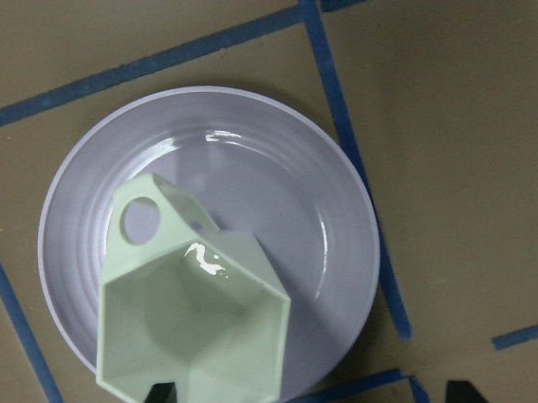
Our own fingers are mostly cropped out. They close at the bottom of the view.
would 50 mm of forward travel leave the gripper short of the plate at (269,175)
yes
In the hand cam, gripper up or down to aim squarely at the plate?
up
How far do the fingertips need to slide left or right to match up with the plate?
18 mm to the left
